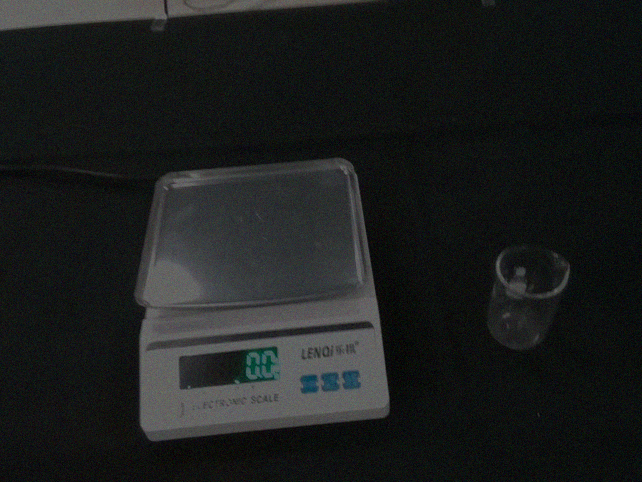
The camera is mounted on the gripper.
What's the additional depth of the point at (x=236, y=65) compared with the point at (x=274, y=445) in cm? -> 36.7
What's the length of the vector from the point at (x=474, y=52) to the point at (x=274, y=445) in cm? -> 59.2
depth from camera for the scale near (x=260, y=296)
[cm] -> 48.2
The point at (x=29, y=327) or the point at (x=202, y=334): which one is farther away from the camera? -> point at (x=29, y=327)
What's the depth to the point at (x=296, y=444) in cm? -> 46.5
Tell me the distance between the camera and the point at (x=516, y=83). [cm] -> 76.9
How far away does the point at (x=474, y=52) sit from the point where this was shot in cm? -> 82.3
